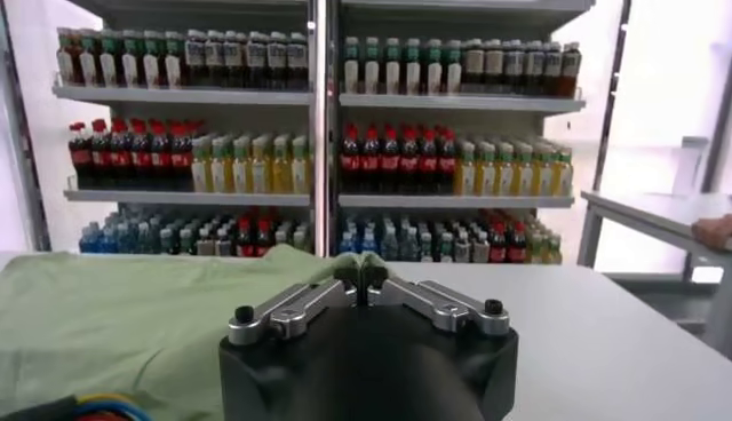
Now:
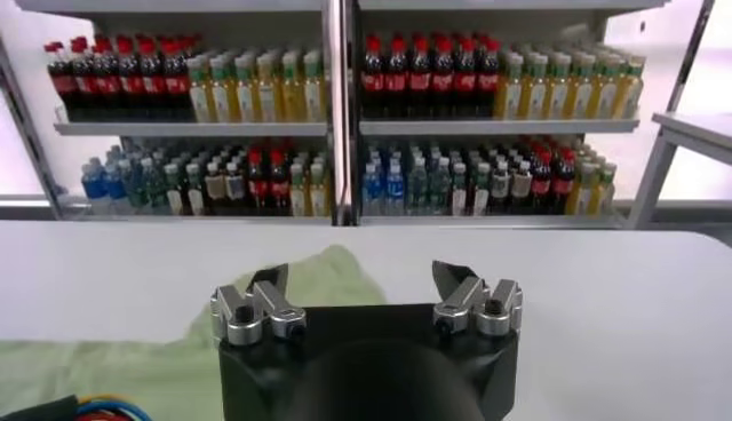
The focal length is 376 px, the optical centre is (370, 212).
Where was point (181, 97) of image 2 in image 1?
[183, 171]
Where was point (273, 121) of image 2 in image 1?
[263, 193]
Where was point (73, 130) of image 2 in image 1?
[80, 197]
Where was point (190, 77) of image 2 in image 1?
[193, 154]
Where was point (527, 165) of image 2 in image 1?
[485, 235]
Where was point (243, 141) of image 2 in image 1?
[233, 211]
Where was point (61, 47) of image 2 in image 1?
[83, 127]
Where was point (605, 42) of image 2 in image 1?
[544, 136]
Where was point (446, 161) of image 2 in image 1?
[414, 231]
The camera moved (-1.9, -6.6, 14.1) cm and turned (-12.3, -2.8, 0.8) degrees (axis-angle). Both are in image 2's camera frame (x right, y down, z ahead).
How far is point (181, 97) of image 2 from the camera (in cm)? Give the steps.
In image 1: (183, 171)
Lens distortion: small
With the camera's turn undone = (183, 171) rotated by (12.3, 2.8, -0.8) degrees = (196, 91)
Shift in x = 196 − 181 = 15 px
Pixels from centre = 196 − 370 = -174 px
Depth = (focal length × move right − pixels from centre × move ahead) / shift = (376 × (-1.9) − (-174) × 14.1) / 15 = (-714.4 − (-2453.4)) / 15 = 1739 / 15 = 115.9 cm
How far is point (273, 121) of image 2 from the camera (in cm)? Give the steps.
In image 1: (263, 193)
Lens distortion: small
With the camera's turn undone = (263, 193) rotated by (12.3, 2.8, -0.8) degrees = (279, 112)
Shift in y = 112 − 121 = -9 px, too small to triangulate
Depth by eye ≈ 119.4 cm
